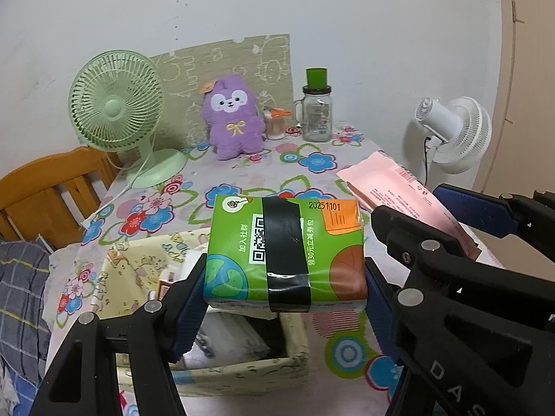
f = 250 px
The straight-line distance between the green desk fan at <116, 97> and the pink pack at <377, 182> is 0.46 meters.
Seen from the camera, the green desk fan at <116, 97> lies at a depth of 0.36 meters.
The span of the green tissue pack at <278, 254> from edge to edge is 0.07 meters.
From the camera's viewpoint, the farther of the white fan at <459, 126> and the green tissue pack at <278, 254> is the white fan.
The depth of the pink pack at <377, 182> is 0.13 meters.
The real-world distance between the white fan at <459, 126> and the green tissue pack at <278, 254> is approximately 0.83 meters.
